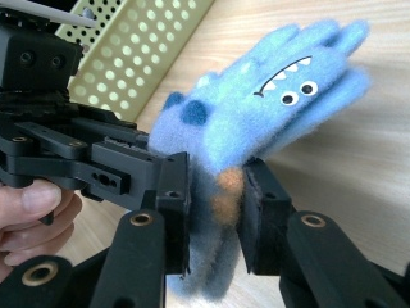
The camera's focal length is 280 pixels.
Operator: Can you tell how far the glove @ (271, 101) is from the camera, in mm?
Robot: 88 mm
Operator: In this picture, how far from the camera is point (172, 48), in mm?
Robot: 307 mm
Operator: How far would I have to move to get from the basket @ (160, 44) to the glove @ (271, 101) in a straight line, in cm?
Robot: 24.1 cm
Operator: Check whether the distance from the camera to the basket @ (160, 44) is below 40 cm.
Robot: yep
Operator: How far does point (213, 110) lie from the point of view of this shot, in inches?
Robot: 3.9 in
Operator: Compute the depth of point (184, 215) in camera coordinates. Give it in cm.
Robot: 7.1 cm
